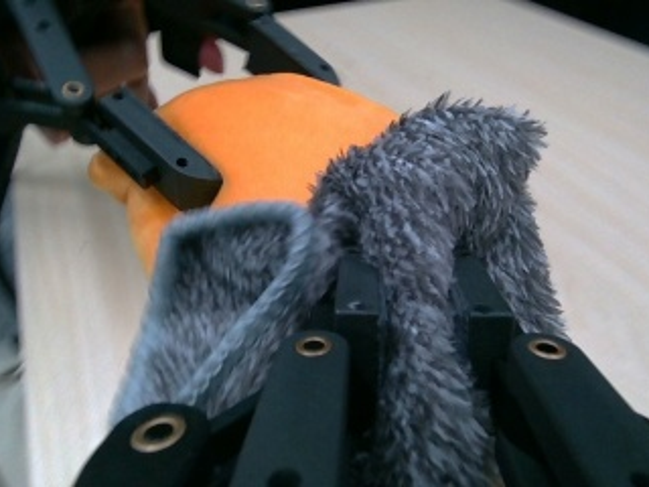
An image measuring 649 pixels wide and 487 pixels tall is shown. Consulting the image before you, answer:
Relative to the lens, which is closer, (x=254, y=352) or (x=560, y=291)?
(x=254, y=352)

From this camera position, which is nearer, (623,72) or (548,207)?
(548,207)

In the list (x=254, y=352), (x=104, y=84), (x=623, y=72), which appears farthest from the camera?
(x=623, y=72)

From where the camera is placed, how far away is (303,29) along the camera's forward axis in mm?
506

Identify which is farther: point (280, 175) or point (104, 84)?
point (104, 84)

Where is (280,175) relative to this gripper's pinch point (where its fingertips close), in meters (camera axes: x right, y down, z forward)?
(-0.029, -0.025, 0.007)

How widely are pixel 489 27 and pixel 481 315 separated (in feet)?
1.77

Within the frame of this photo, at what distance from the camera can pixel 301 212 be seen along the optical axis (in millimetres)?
95

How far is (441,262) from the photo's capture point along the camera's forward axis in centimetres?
8.1

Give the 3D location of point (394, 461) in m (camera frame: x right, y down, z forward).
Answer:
(0.011, 0.034, 0.068)

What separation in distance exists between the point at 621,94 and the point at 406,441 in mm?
437

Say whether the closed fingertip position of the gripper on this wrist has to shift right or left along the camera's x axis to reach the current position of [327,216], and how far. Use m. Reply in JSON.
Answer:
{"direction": "left", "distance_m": 0.017}

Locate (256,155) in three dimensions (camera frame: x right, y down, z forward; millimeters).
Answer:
(-19, -25, 125)

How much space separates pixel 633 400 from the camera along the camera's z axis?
17.5 centimetres

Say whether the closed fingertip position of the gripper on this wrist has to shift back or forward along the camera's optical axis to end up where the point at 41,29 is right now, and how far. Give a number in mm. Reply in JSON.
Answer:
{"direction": "forward", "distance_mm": 24}

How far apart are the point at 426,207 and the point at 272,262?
0.04 meters

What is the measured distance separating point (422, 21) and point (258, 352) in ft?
1.78

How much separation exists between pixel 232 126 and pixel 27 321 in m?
0.15

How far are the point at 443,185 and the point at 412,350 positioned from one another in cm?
3.3

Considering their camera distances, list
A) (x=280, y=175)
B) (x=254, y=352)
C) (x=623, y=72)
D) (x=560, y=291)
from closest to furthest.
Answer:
(x=254, y=352) → (x=280, y=175) → (x=560, y=291) → (x=623, y=72)

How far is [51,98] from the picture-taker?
0.425ft

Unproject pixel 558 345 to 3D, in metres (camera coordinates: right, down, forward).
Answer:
(0.037, 0.016, 0.067)

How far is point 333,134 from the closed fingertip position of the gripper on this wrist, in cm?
4.4

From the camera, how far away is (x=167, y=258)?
3.94 inches

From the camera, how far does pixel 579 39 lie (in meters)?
0.48

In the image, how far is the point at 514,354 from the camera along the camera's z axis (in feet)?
0.22

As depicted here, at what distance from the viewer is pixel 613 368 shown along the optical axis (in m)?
0.19
